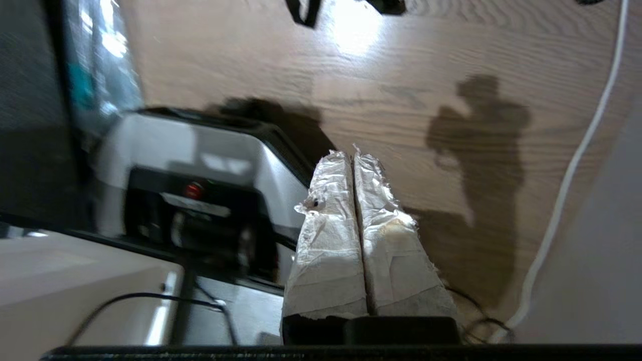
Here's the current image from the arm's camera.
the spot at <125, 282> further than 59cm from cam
Nope
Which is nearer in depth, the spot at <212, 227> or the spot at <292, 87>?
The spot at <212, 227>
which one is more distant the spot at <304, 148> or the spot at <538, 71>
The spot at <304, 148>
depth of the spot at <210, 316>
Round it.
About 36cm
